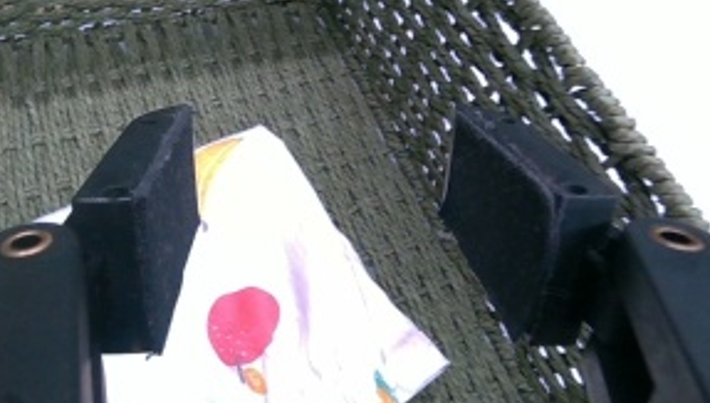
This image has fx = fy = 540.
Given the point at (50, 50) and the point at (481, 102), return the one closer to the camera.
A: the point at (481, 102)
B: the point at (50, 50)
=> A
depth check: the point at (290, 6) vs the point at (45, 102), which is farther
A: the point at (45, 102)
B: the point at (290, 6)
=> B
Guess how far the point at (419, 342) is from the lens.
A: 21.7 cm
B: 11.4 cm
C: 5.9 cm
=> A
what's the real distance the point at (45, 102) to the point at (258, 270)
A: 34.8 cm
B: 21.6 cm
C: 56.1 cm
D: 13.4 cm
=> D
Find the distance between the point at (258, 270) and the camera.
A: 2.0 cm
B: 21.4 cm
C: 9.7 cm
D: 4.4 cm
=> B
